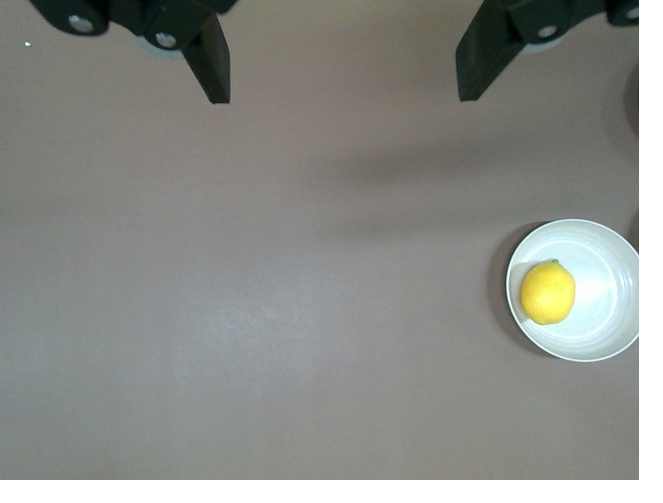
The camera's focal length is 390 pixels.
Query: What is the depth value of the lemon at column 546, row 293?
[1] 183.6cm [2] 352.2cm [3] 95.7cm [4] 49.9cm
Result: 4
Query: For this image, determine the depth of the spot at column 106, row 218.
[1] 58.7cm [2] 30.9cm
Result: 1
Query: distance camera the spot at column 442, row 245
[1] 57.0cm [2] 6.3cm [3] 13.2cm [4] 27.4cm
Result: 1
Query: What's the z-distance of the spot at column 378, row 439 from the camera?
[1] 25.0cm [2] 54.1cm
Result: 2
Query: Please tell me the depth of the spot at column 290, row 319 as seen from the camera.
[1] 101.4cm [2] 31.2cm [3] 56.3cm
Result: 3
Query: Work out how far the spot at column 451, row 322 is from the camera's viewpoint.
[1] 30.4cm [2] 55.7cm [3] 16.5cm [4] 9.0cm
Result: 2
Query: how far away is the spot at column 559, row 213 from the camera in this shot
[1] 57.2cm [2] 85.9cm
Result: 1
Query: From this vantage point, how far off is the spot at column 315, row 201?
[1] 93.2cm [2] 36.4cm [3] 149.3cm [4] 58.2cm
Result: 4
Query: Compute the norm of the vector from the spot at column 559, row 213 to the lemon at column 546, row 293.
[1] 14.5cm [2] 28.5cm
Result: 1
